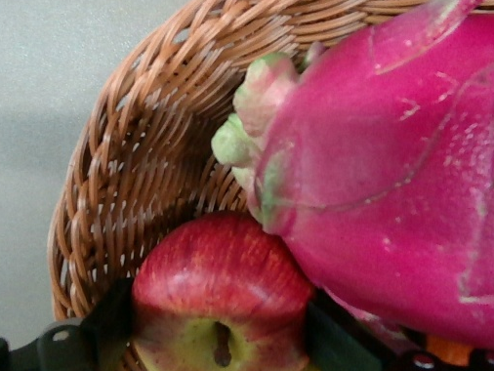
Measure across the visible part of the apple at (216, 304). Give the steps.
Actual size ≈ 6.0 cm
Endpoints: (133, 304), (307, 304)
Apparent size = 307 − 133 = 174 px
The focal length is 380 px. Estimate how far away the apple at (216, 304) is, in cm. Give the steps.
Distance from the camera = focal length × actual size / apparent size = 380 × 6.0 / 174 = 13.1 cm
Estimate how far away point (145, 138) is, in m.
0.149
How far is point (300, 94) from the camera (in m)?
0.110
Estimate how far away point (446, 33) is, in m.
0.094
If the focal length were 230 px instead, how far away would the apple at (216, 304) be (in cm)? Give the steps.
Distance from the camera = focal length × actual size / apparent size = 230 × 6.0 / 174 = 7.9 cm
